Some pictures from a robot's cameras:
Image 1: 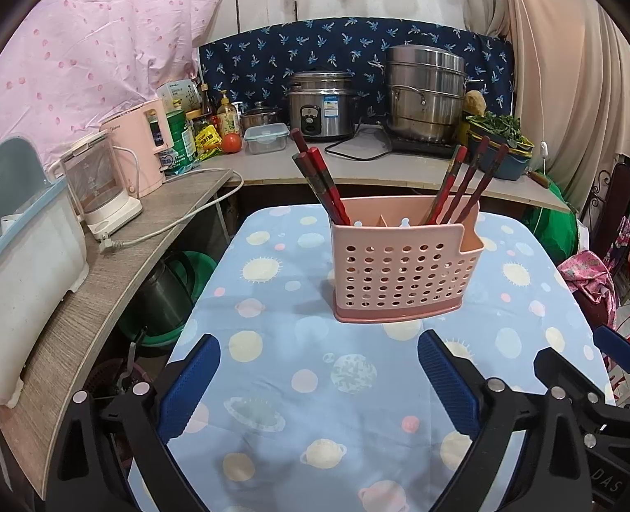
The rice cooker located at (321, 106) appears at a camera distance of 735mm.
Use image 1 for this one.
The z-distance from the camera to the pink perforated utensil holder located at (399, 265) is 257mm.
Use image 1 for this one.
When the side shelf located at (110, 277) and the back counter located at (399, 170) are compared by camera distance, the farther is the back counter.
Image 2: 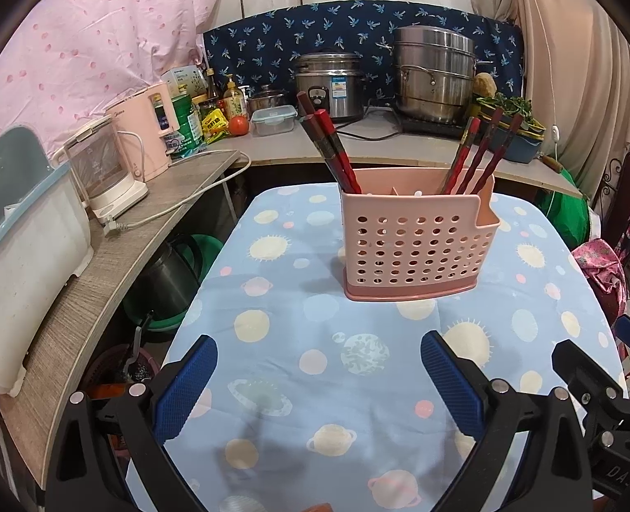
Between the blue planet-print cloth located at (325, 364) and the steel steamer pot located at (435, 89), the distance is 760mm.
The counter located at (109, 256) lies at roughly 325mm from the camera.
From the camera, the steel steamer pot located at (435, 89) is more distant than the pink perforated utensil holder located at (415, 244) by 316mm.
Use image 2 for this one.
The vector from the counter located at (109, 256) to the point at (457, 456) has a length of 545mm.
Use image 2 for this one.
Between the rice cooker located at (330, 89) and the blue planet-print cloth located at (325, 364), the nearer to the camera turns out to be the blue planet-print cloth.
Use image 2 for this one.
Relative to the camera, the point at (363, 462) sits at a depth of 171mm.
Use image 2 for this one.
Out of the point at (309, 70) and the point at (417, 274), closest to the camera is the point at (417, 274).
